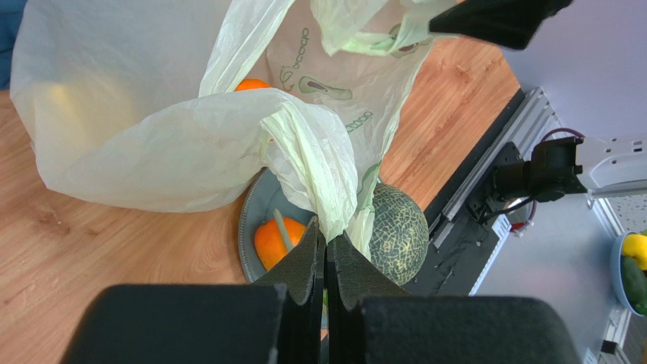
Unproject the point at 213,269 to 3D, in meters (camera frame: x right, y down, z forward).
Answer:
(-0.122, 0.090, 0.347)

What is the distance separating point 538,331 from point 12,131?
1.290 ft

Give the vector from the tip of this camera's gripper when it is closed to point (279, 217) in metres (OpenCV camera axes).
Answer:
(-0.051, 0.016, 0.201)

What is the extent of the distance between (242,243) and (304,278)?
28.4 cm

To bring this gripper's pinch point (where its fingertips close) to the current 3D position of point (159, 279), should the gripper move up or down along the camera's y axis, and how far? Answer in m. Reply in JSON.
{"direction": "down", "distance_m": 0.075}

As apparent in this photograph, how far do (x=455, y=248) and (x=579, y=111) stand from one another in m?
0.494

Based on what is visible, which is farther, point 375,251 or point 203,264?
point 203,264

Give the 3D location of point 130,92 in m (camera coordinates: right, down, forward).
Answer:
(-0.197, -0.092, 0.322)

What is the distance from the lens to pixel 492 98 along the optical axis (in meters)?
0.651

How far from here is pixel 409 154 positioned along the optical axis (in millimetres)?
514

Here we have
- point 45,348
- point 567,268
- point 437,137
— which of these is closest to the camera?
point 45,348

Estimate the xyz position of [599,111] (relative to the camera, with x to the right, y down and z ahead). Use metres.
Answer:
(0.587, -0.161, 0.703)

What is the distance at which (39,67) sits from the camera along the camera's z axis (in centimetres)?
29.1

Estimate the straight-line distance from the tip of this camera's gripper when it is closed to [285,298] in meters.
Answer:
0.114

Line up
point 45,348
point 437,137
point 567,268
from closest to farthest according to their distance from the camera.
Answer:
point 45,348 < point 437,137 < point 567,268

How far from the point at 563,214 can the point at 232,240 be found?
71.1 cm

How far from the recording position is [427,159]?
0.532 meters

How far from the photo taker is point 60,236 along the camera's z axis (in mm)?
288

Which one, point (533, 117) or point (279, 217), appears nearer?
point (279, 217)

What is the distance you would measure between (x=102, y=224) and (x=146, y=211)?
1.52 inches

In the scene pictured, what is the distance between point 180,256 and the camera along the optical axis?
13.14 inches

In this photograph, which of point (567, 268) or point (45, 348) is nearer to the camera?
point (45, 348)

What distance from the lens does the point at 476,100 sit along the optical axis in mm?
622

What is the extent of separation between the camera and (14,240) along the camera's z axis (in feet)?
0.897

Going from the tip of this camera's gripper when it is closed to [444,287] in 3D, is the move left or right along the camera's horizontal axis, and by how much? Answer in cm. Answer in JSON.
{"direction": "right", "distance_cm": 17.9}

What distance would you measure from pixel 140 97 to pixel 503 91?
0.661m

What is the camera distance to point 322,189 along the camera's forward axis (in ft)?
0.409
